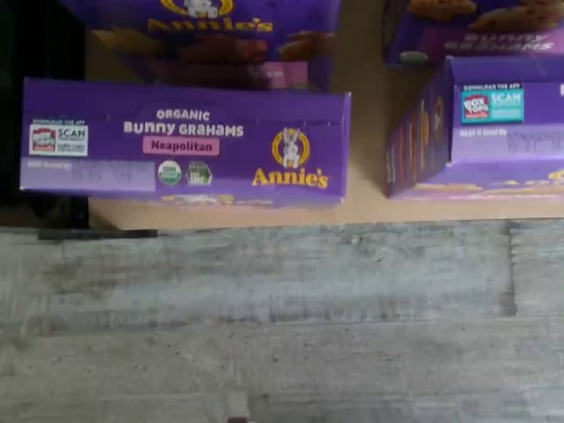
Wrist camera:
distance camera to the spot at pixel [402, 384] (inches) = 19
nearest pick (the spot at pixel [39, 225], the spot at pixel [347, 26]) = spot at pixel [39, 225]
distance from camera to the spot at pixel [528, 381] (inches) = 18
